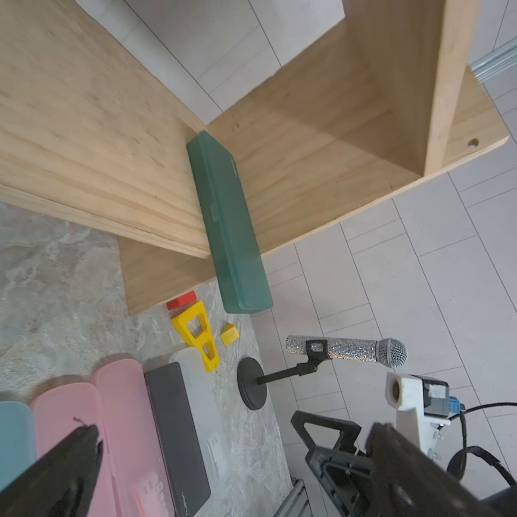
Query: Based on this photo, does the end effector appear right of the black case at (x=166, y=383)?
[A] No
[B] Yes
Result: [B]
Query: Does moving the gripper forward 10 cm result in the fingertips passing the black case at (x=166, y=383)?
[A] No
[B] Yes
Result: [A]
